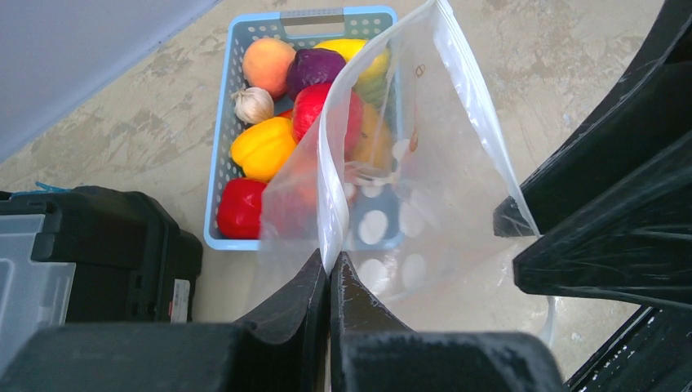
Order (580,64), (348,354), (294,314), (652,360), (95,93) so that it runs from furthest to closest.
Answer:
(95,93) > (580,64) > (652,360) > (294,314) > (348,354)

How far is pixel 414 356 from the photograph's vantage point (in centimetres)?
3.1

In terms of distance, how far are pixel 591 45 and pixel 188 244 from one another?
1.936 ft

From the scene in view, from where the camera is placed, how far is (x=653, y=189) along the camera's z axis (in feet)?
0.312

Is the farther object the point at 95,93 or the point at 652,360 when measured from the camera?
the point at 95,93

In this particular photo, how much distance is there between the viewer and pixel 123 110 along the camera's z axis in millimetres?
521

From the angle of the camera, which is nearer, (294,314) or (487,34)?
(294,314)

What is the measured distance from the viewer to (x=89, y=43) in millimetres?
496

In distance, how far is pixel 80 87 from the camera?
0.531m

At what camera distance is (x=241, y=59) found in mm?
457

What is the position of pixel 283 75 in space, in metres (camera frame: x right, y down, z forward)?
(-0.082, -0.150, 0.432)

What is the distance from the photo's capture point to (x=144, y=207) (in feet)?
1.125

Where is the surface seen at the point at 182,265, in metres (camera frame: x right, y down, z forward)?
(-0.191, 0.077, 0.398)

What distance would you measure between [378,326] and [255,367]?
38 millimetres

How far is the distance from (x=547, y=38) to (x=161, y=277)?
568mm

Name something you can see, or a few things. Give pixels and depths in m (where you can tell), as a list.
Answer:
- garlic bulb (253,104): 0.414 m
- yellow pepper (263,147): 0.400 m
- zipper (330,220)
- basket (219,163): 0.396 m
- bag (424,163)
- red pepper (241,207): 0.365 m

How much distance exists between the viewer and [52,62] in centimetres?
48.4

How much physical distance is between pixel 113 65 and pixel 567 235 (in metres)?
0.648
